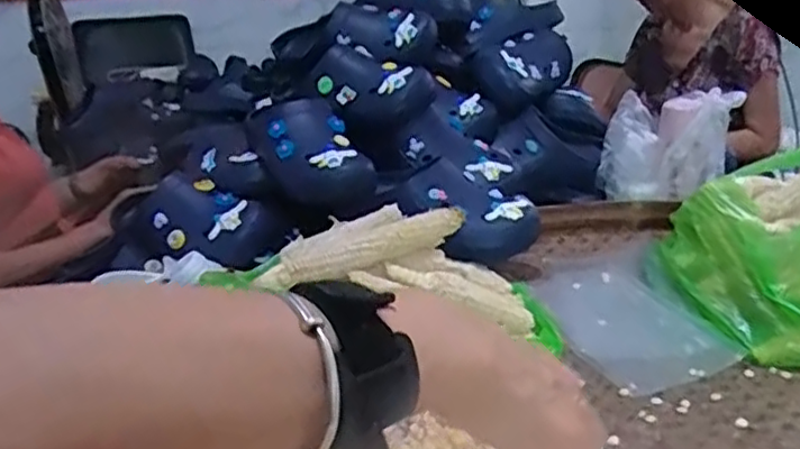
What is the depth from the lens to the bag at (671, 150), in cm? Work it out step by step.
Opposite edges: (598, 185), (746, 94)
True size across the view ≈ 27.1 cm
Apparent size = √((746 − 598)² + (185 − 94)²) = 174 px
Focal length ≈ 730 px
Distance = focal length × true size / apparent size = 730 × 27.1 / 174 = 113.7 cm
